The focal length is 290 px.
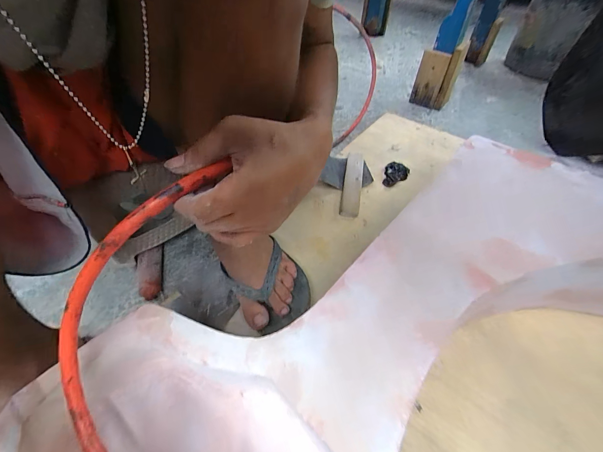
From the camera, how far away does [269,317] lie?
425 millimetres

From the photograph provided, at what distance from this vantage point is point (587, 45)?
2.219 ft

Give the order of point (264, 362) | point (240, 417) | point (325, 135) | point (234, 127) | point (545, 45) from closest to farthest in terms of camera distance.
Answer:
point (234, 127) → point (325, 135) → point (264, 362) → point (240, 417) → point (545, 45)

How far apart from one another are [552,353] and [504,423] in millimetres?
140

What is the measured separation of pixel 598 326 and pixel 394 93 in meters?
0.865

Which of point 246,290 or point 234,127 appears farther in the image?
point 246,290

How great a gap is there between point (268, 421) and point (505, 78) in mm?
1514

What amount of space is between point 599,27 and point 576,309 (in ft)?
2.180

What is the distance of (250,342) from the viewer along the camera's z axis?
29.9 centimetres

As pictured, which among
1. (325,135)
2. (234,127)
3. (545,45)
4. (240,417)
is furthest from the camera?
(545,45)

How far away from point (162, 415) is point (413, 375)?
279 mm

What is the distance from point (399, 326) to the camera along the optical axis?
30.6 cm

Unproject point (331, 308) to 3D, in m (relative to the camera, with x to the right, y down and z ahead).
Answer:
(0.034, 0.093, 0.323)

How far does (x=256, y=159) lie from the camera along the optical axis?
0.697 feet

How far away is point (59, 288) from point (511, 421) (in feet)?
2.372

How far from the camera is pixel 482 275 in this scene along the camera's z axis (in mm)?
344

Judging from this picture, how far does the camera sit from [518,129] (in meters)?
0.849

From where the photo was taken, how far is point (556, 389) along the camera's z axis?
38.8 cm

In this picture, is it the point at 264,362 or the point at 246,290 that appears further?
the point at 246,290

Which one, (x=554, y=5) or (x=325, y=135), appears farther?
(x=554, y=5)

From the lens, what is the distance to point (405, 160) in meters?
0.711

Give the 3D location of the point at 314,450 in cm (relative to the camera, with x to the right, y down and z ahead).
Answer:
(1.3, 23.8, 30.3)

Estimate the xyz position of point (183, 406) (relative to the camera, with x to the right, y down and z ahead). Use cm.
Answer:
(-13.7, 20.9, 33.1)
